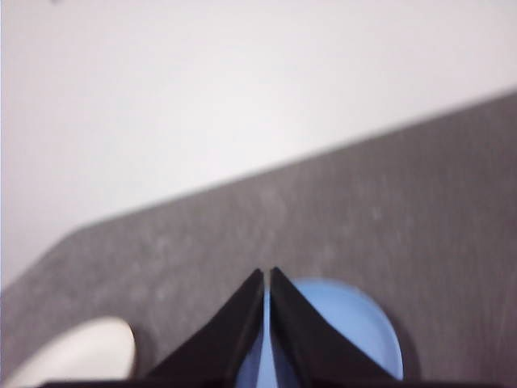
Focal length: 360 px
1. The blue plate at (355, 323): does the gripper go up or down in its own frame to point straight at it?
For pointing at the blue plate at (355, 323), the required vertical shift in gripper coordinates is down.
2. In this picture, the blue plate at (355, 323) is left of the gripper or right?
Right, no doubt.
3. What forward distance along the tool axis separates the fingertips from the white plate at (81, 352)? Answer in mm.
I'd say 253 mm.
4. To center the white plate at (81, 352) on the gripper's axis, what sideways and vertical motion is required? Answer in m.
It's 0.232 m to the left and 0.281 m down in the gripper's frame.
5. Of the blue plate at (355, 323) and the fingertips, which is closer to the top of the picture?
The fingertips are nearer the top of the picture than the blue plate at (355, 323).
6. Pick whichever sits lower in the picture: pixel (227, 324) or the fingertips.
In the picture, pixel (227, 324) appears lower than the fingertips.
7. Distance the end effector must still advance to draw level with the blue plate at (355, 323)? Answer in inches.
6.4 in in the pointing direction.
